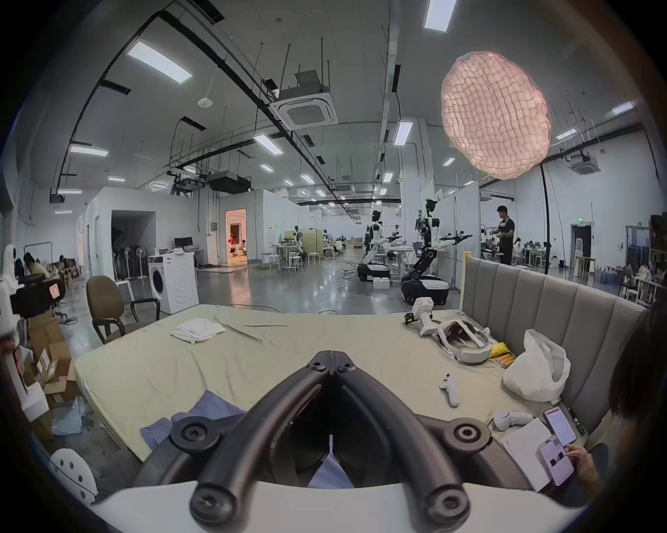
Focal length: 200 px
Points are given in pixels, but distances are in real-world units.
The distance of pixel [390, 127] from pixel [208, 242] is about 8.0 metres.
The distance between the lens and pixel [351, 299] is 3.1 metres.
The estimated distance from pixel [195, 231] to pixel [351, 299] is 7.2 metres.
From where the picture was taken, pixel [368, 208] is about 7.9 metres away.
